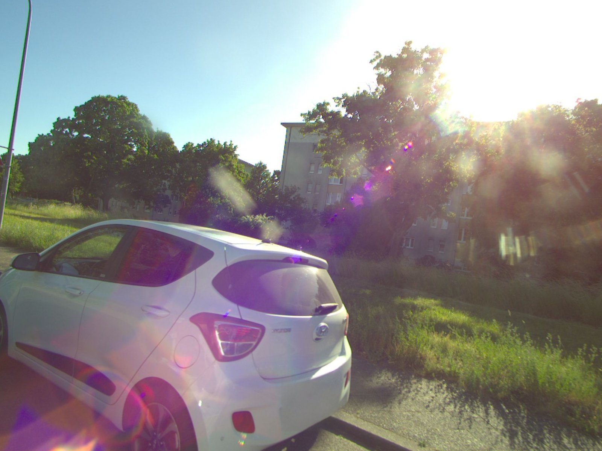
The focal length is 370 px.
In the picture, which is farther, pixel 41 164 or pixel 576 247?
pixel 41 164

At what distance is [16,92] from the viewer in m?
13.0

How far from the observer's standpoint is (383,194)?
17676 millimetres

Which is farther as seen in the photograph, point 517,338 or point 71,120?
point 71,120

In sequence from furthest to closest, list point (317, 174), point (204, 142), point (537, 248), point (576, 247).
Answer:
point (204, 142)
point (317, 174)
point (537, 248)
point (576, 247)

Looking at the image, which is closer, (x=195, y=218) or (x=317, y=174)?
(x=317, y=174)

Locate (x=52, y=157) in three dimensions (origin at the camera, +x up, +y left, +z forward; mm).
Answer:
(8785, 33308, 51512)

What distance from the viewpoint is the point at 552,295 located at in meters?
10.8

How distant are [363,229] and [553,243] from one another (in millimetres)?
14096

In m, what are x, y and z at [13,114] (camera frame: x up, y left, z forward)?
(3.60, 9.65, 12.96)

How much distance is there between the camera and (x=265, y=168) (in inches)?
2801

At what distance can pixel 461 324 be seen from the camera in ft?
24.4

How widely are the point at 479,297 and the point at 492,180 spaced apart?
14431mm

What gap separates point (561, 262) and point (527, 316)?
44.7 feet

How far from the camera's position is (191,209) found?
6309 cm

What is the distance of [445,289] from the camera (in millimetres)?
12246

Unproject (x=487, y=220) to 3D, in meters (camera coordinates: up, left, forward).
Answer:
(0.32, -13.70, 26.74)

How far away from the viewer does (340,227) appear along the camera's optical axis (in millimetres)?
31219

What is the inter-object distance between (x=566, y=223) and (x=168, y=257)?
23380mm

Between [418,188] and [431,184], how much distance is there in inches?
36.5

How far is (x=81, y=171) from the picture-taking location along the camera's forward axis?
50775 mm

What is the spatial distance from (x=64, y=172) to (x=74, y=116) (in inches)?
302

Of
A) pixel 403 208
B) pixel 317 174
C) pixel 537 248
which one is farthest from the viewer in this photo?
pixel 317 174
